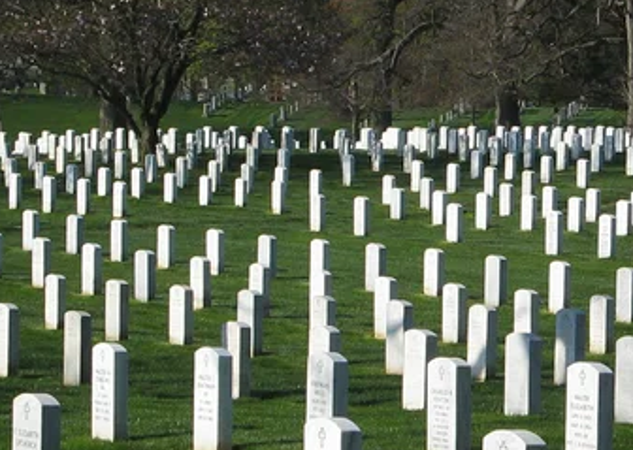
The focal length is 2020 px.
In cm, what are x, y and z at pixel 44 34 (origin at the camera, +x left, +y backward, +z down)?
(556, -4185, -389)

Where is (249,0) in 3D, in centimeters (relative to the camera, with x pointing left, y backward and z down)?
(143, -4364, -480)

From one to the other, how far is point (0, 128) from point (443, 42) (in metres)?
14.8

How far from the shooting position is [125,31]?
4206cm

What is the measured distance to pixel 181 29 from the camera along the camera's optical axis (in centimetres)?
4251

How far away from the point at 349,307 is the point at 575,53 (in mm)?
35561

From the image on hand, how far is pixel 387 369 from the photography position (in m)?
18.8

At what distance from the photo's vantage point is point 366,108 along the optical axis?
53316mm

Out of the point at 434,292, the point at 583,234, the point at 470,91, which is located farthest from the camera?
the point at 470,91

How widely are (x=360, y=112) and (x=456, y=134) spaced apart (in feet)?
29.9

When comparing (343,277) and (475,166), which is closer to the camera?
(343,277)

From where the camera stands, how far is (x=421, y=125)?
2603 inches

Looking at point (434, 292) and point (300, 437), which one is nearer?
point (300, 437)

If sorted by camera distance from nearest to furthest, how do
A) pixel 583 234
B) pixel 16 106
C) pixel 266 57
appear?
pixel 583 234
pixel 266 57
pixel 16 106

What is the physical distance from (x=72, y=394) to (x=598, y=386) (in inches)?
240

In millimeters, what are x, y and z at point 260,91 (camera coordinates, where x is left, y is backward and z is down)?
(1613, -59200, -3891)

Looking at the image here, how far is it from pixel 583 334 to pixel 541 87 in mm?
44443

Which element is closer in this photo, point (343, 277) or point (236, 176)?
point (343, 277)

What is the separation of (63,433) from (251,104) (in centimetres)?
5908

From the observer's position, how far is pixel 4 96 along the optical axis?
7016cm

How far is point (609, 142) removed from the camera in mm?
43663

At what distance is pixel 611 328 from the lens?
2030 cm

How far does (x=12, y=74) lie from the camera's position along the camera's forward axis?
47.7m
